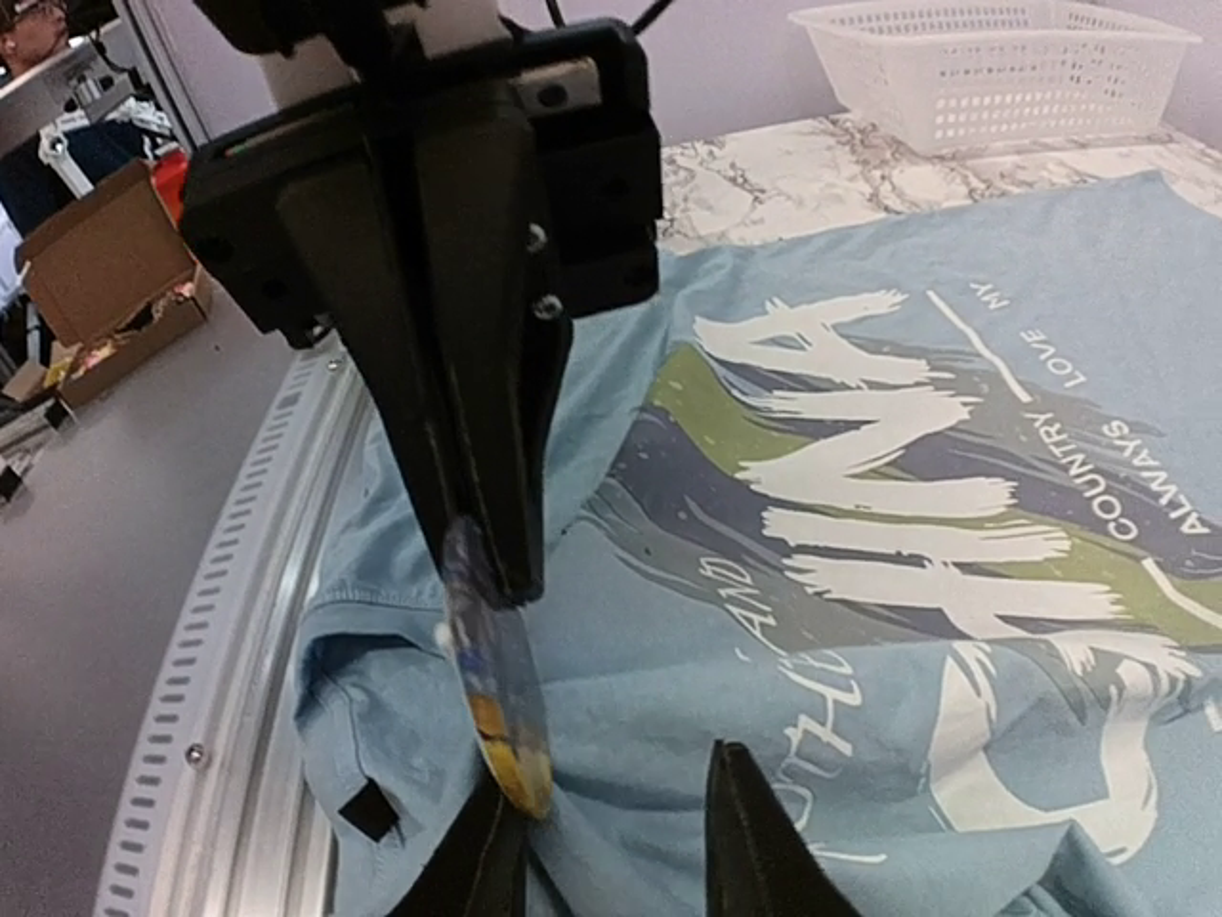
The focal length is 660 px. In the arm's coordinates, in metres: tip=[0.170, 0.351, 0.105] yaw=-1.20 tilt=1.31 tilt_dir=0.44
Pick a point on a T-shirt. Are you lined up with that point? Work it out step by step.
T-shirt: pixel (892, 543)
Going straight down, the gripper lands at: (668, 873)
Offset right in the image ≈ 0.086 m
Offset up in the image ≈ 0.104 m
Image right, in the arm's axes = (cos(yaw), sin(yaw)) = (cos(-1.20), sin(-1.20)) = (0.362, -0.932)
Image up, in the arm's axes = (-sin(yaw), cos(yaw)) = (0.932, 0.362)
Move = offset right × image right + offset up × image up = 0.086 × (0.362, -0.932) + 0.104 × (0.932, 0.362) = (0.128, -0.043) m
Target = tip + move = (0.170, 0.351) + (0.128, -0.043) = (0.298, 0.308) m
Distance to move = √(0.128² + (-0.043)²) = 0.135 m
Lined up (within 0.02 m)? 0.135 ≥ 0.02, so no
